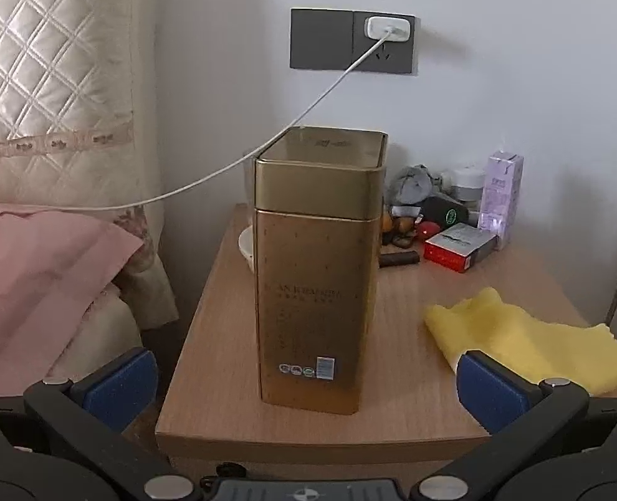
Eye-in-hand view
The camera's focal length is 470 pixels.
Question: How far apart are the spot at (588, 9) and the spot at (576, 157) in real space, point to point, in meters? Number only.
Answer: 0.246

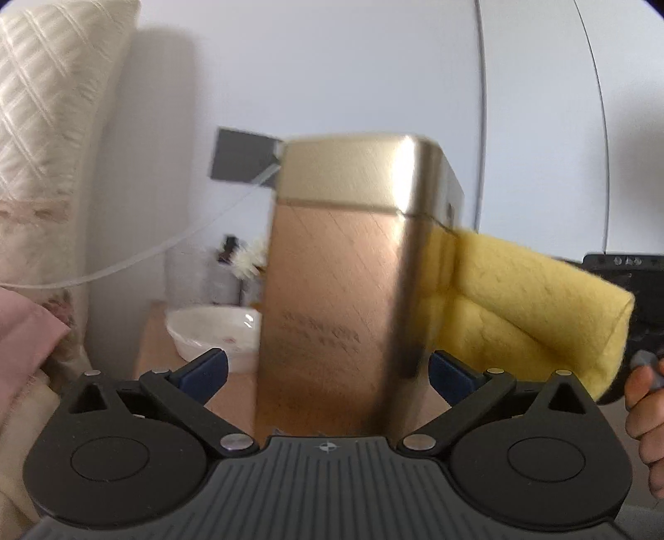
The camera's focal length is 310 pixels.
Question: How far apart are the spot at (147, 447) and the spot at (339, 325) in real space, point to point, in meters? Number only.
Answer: 0.076

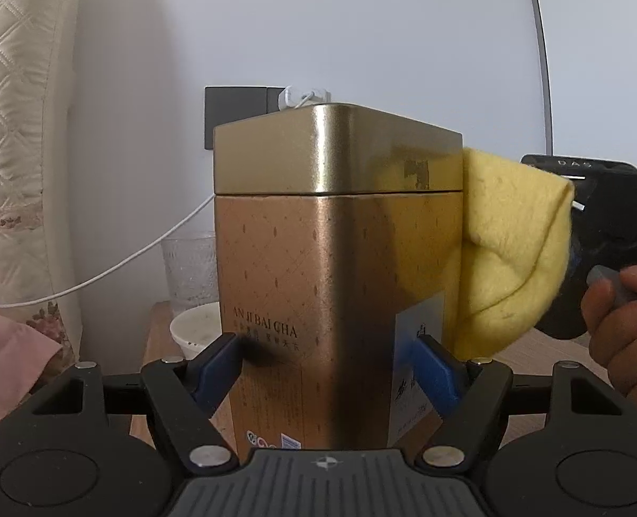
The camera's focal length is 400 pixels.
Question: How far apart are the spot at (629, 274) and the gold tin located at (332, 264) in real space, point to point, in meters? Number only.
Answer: 0.144

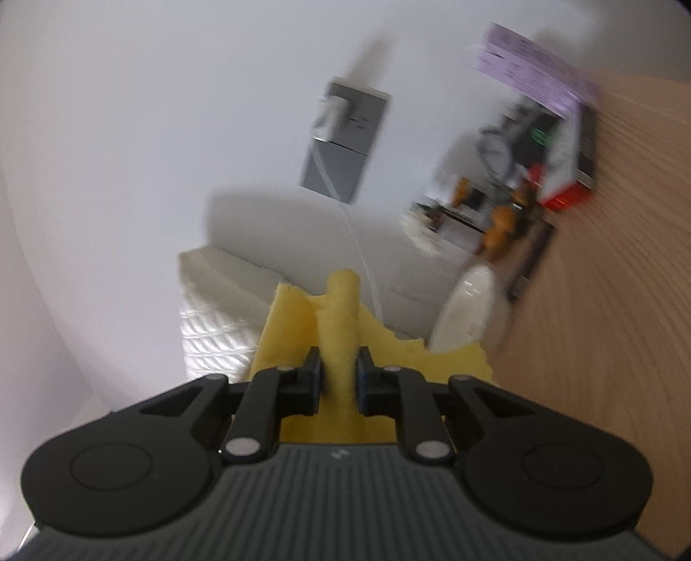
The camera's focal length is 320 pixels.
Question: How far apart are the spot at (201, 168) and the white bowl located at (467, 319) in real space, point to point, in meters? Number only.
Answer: 0.514

